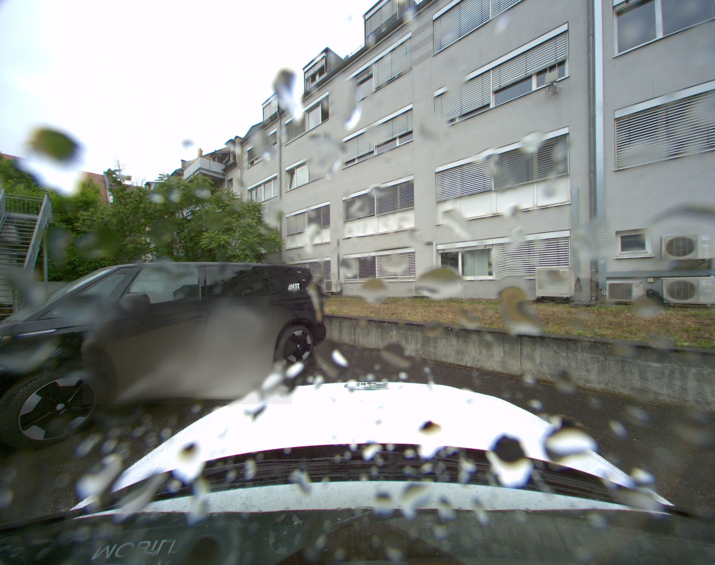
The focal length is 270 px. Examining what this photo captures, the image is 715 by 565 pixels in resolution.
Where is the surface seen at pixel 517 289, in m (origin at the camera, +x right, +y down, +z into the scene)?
(5.16, 0.28, 8.90)

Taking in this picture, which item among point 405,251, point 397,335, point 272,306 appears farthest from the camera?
point 405,251

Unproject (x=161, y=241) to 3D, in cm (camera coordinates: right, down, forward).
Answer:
(-1099, -213, 1461)

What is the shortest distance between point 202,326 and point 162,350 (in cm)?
52

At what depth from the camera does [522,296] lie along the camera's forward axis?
881cm

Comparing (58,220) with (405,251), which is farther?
(58,220)

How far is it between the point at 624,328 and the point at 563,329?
82 centimetres

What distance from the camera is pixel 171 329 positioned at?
3457 mm

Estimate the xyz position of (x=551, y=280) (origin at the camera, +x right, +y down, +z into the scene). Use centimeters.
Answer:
(561, -2, 796)

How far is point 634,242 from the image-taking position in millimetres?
7258

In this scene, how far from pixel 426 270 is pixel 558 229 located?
4.57 meters

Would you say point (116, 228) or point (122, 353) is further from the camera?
point (116, 228)

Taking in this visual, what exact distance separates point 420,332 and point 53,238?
19.8m

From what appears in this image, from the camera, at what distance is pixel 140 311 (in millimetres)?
3274

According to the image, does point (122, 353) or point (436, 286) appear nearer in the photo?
point (122, 353)

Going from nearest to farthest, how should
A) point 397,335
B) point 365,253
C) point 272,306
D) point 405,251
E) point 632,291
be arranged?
point 272,306, point 397,335, point 632,291, point 405,251, point 365,253

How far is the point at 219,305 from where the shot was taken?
3.95m

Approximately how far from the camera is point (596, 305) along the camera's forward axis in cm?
686

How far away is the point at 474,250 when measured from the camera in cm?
1015

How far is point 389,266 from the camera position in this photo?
1236cm

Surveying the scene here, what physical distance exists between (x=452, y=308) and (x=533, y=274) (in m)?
3.66

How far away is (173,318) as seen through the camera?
349 cm

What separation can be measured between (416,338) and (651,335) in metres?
3.32
